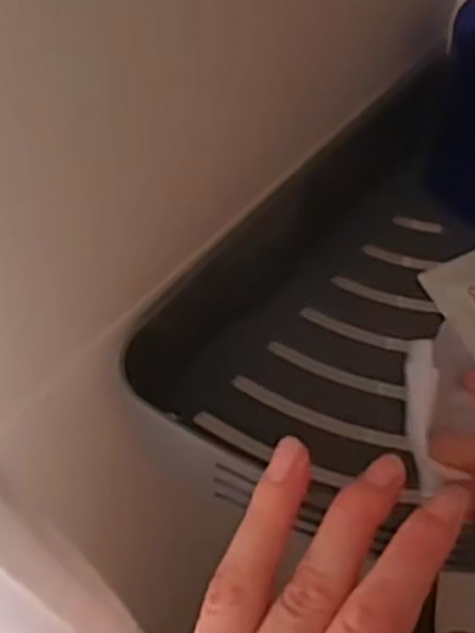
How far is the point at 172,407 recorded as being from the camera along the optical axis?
358mm

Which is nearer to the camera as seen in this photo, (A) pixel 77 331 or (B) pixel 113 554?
(A) pixel 77 331

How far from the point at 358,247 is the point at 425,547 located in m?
0.171

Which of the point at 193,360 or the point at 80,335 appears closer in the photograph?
the point at 80,335

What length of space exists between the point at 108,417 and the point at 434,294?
0.490 feet

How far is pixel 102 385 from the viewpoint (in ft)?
1.029

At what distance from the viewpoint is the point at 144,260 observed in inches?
12.77

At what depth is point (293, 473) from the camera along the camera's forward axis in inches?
11.02

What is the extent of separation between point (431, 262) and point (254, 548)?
6.71 inches

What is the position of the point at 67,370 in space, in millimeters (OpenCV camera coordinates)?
(-54, 17, 300)

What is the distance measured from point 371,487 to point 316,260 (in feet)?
0.468

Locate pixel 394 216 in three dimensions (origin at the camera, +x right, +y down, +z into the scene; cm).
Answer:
(7.1, -4.5, 40.9)

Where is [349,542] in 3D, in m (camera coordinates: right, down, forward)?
(0.033, 0.066, 0.270)

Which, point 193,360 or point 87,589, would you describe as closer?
point 87,589

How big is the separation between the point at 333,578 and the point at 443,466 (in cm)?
8.8

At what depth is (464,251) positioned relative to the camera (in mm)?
398

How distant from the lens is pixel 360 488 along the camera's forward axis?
0.276 m

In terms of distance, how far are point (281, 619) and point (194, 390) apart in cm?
11.8

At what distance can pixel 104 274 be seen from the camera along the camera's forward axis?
0.311 metres

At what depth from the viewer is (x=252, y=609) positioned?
269mm

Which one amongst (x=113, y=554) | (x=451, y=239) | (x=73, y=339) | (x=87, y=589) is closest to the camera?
(x=87, y=589)

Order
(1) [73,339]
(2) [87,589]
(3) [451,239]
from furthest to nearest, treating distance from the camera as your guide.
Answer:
(3) [451,239]
(1) [73,339]
(2) [87,589]

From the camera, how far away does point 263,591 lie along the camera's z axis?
273 mm
